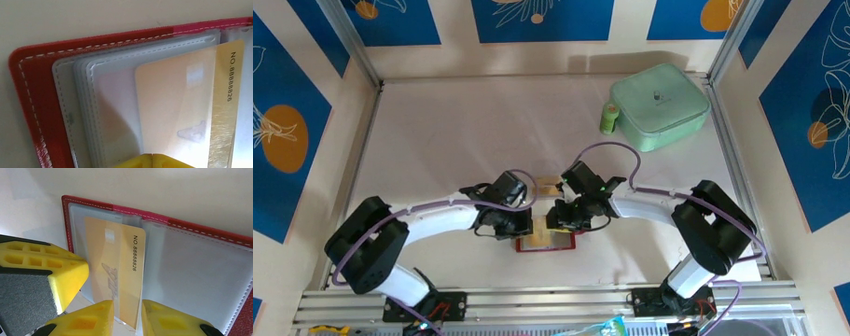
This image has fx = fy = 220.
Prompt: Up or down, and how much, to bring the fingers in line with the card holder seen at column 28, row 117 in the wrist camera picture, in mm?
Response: 30 mm up

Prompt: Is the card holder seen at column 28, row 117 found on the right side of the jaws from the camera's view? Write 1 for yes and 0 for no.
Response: 0

